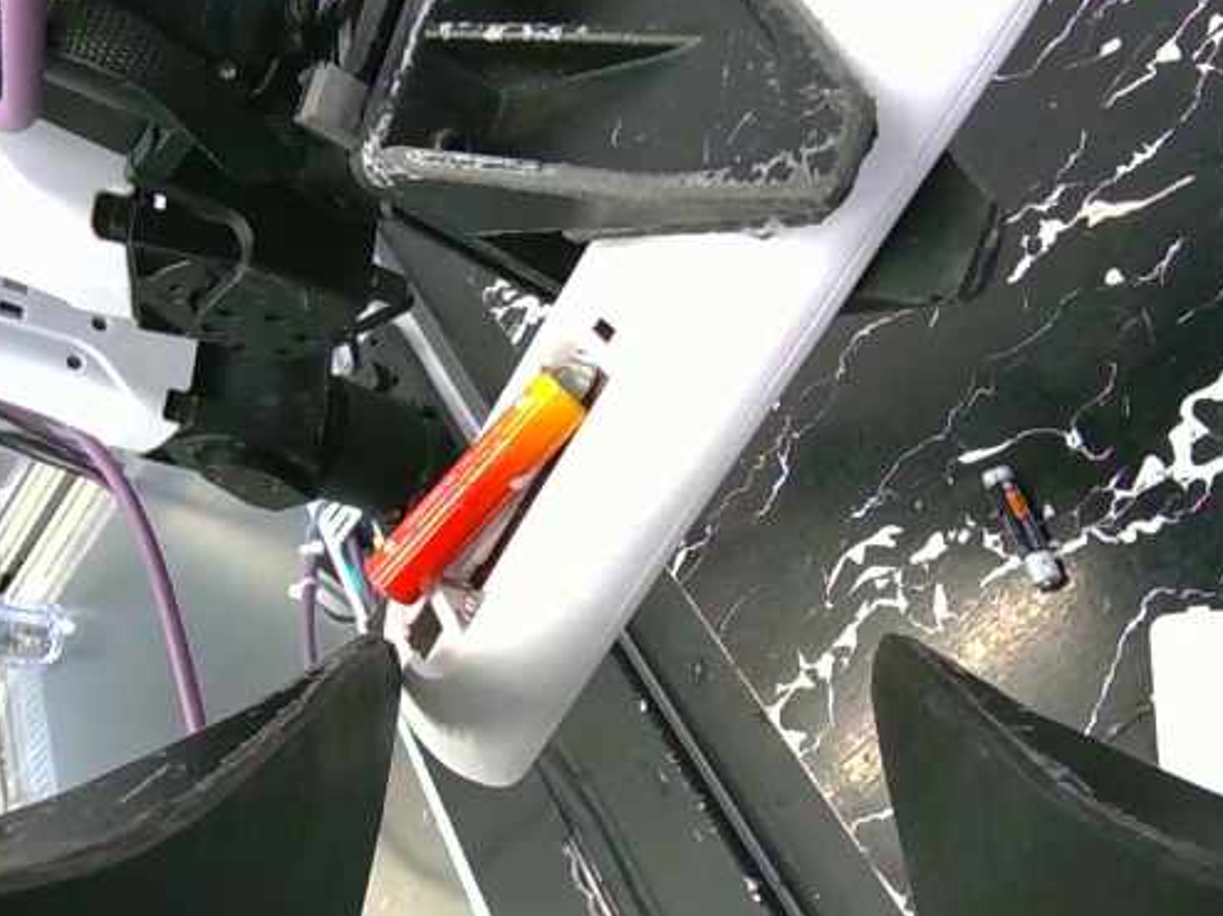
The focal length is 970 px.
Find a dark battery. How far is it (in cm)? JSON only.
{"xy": [1045, 573], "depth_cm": 31.3}
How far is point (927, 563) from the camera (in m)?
0.347
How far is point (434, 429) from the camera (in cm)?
51.2
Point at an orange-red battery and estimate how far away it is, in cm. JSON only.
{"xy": [545, 414], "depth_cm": 14.5}
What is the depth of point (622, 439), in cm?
13.5
